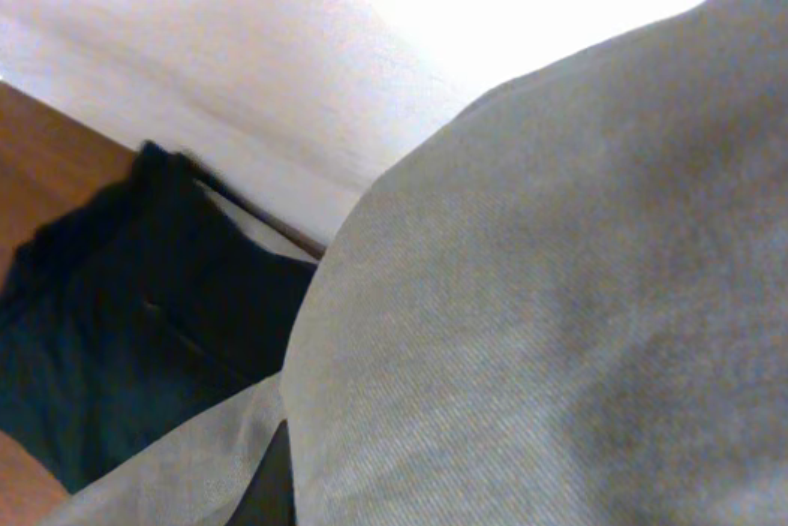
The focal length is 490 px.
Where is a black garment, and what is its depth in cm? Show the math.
Pixel: (135, 328)
Edges: (27, 449), (226, 218)
Apparent size = sqrt((226 - 27)**2 + (449 - 218)**2) = 305 px
Real size ~ 24.4 cm
Distance from the camera = focal length * real size / apparent size = 490 * 24.4 / 305 = 39.2 cm
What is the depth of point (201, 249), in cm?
42.7
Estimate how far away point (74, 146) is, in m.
0.495
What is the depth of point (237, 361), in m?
0.400
